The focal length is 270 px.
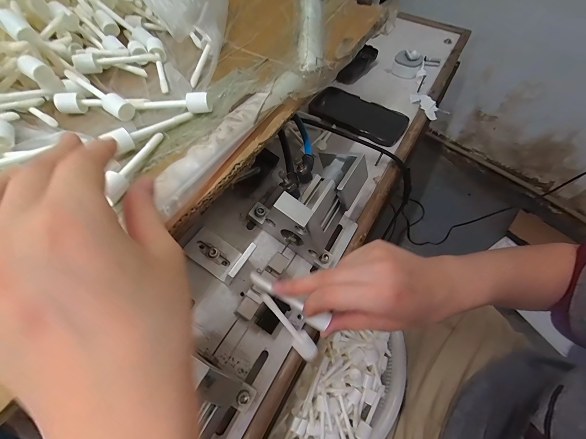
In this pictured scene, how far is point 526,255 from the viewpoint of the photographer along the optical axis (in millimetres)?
288

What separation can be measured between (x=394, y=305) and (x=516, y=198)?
1401 millimetres

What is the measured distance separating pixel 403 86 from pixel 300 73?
14.22 inches

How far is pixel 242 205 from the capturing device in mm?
318

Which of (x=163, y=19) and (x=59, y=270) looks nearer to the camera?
(x=59, y=270)

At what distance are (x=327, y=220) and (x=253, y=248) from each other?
0.094m

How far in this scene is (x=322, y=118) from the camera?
0.483m

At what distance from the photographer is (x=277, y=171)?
0.345m

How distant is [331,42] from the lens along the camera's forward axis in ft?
1.028

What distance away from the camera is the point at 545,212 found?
3.891ft

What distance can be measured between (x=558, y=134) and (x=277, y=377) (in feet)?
4.223

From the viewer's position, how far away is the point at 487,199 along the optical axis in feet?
4.195

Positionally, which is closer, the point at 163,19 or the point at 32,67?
the point at 32,67

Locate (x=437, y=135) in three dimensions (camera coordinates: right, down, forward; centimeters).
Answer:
(73.7, -42.7, 137.9)

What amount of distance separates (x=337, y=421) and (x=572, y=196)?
4.373 feet

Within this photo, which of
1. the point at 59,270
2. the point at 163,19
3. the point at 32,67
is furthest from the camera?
the point at 163,19

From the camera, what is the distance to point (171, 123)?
25.5 centimetres

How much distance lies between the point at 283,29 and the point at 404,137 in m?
0.257

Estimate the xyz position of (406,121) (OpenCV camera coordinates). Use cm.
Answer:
(19.8, -17.2, 47.4)

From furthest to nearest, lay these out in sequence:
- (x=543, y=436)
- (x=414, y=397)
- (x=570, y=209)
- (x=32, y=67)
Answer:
1. (x=570, y=209)
2. (x=414, y=397)
3. (x=32, y=67)
4. (x=543, y=436)

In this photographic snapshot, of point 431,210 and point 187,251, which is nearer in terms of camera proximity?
point 187,251

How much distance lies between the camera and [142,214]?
0.449ft

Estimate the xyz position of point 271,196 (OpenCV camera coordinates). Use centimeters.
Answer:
(-2.7, -2.8, 33.0)
